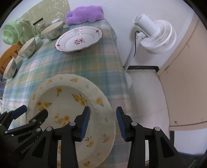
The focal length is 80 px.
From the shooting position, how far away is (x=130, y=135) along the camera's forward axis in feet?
0.211

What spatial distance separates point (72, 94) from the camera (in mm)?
151

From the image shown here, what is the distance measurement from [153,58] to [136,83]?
42.3 cm

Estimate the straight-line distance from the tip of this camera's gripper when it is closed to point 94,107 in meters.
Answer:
0.016

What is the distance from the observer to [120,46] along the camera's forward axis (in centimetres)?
66.1

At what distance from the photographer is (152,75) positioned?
3.351 ft

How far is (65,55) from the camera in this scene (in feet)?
0.776

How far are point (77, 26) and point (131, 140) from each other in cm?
50.5

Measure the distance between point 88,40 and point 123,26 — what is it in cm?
42.0

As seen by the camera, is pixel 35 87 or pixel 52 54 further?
pixel 52 54

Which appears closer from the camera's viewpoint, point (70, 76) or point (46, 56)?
point (70, 76)

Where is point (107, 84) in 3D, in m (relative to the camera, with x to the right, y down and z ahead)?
(0.010, -0.009, 0.190)

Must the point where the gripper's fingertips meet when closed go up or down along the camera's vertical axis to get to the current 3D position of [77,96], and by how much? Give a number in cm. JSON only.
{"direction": "up", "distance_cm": 2.0}

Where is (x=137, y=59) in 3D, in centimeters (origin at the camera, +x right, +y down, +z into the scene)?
(42.8, -35.3, 86.6)

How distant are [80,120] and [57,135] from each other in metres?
0.033

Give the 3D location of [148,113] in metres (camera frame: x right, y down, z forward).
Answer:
(0.563, 0.302, 0.837)

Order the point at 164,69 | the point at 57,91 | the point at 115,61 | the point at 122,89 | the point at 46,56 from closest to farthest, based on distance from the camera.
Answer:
the point at 57,91 < the point at 122,89 < the point at 115,61 < the point at 46,56 < the point at 164,69

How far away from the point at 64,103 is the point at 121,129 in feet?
0.434

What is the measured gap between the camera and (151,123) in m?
0.782

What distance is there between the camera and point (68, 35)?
10.11 inches

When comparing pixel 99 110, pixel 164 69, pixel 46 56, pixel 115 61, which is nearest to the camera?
pixel 99 110

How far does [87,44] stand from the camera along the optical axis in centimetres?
24.4

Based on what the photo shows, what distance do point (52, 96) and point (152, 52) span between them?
0.531m

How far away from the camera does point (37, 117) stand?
0.093 metres

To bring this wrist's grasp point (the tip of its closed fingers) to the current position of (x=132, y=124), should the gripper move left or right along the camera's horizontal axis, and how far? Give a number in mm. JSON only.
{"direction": "right", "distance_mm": 29}

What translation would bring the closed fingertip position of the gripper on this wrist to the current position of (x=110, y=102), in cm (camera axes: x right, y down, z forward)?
(1.6, -0.7, 4.5)
